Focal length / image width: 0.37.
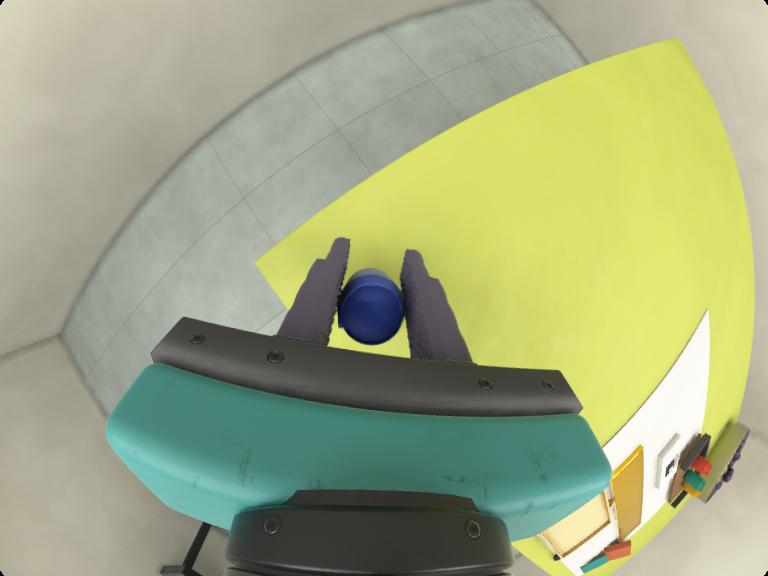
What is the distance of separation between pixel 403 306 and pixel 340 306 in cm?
3.5

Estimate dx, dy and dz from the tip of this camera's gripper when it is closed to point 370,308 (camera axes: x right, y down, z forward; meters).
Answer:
(-0.001, 0.032, -0.057)

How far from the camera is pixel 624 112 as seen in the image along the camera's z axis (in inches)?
10.12

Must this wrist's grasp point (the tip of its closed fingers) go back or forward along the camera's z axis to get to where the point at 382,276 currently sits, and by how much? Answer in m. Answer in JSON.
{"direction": "back", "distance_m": 0.045}

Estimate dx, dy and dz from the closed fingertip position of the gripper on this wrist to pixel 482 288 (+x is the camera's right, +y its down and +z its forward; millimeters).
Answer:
(103, 22, 65)

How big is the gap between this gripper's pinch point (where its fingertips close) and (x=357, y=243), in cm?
5.7

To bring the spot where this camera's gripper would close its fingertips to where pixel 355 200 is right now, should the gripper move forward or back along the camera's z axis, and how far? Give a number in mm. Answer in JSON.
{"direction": "forward", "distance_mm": 45}

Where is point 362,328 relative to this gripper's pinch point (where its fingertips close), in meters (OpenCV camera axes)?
(-0.006, 0.043, -0.055)

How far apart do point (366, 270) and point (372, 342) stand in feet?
0.196

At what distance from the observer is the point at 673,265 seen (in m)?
0.296

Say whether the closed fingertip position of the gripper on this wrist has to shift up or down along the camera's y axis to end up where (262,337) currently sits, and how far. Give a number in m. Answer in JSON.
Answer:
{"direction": "down", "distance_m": 0.035}

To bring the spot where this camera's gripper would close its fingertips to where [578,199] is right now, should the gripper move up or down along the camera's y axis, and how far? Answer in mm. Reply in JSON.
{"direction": "up", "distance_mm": 81}

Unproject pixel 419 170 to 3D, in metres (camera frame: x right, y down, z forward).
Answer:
(0.033, -0.110, 0.253)

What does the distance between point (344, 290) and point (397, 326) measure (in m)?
0.035

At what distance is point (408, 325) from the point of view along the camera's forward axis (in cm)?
15.0

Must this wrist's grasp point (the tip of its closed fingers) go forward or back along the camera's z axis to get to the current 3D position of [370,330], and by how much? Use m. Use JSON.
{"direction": "back", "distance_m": 0.054}

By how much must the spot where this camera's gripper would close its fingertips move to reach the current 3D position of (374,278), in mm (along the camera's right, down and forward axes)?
(1, 16, -50)

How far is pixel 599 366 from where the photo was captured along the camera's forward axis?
0.301 m

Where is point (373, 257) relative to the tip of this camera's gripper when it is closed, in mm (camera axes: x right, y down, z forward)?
(-4, -7, 54)

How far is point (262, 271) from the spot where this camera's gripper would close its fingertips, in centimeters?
11.9
